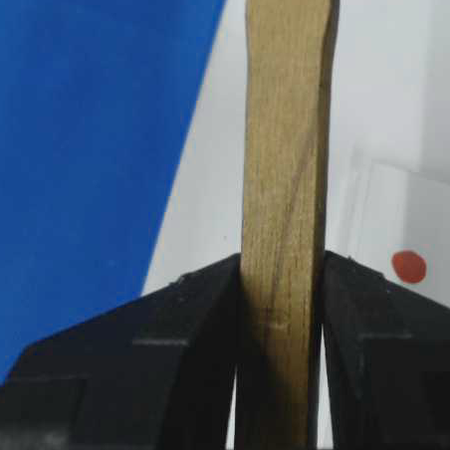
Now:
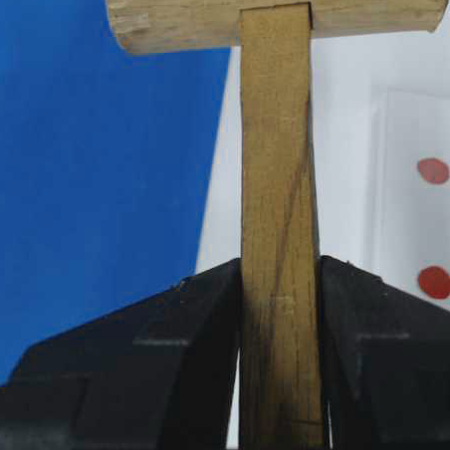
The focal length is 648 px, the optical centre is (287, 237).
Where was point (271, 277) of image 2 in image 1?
moved
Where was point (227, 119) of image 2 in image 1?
[187, 167]
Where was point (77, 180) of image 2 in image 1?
[0, 220]
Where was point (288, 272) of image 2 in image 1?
moved
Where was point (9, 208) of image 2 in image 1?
out of view
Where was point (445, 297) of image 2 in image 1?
hidden
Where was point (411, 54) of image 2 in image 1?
[404, 114]
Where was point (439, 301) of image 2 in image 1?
hidden
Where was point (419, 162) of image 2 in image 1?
[394, 254]
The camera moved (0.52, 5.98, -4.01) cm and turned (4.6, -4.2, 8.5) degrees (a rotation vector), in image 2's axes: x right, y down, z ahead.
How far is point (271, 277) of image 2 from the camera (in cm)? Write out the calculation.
In image 1: it moved, so can't triangulate
Estimated depth ≈ 13.1 cm
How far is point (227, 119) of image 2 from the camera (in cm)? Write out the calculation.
In image 1: (187, 167)
Lens distortion: small
Without the rotation = (187, 167) rotated by (-4.6, 4.2, -8.5) degrees = (230, 231)
Parallax in y = 231 - 119 = 112 px
Pixels from centre = 231 - 237 = -6 px
Depth = (focal length · move down - pixels from centre · move ahead) / parallax = (648 · 5.98 - (-6) · (-4.01)) / 112 = (3875.04 - 24.06) / 112 = 3850.98 / 112 = 34.4 cm
